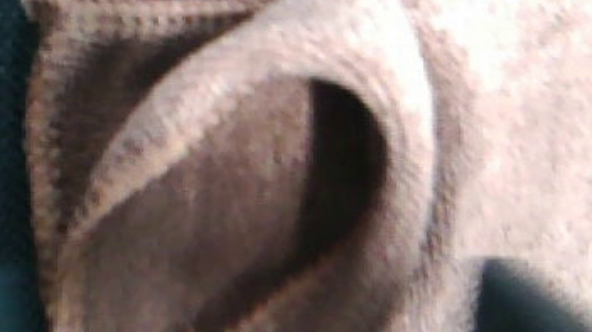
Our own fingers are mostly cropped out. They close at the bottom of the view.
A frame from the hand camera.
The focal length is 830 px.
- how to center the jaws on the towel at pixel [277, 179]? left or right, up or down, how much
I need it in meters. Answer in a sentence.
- The planar move that aligns the end effector with the towel is 0.006 m to the right and 0.017 m up.
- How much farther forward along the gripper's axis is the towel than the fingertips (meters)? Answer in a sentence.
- The gripper's remaining advance to be level with the towel is 0.011 m.
